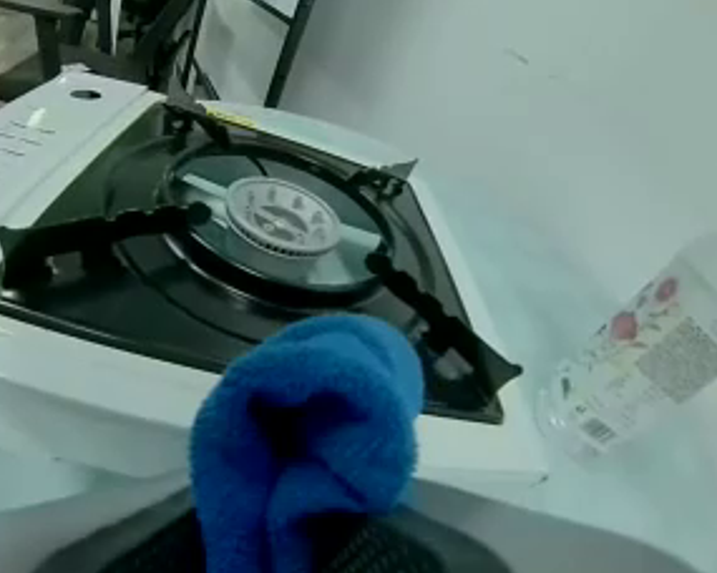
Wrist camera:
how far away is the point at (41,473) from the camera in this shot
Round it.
0.12 metres
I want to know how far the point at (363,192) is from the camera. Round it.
0.25 metres
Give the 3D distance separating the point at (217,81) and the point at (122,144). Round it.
2.31 metres
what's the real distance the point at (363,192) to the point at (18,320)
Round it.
0.21 metres
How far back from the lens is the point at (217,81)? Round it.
2.03 metres
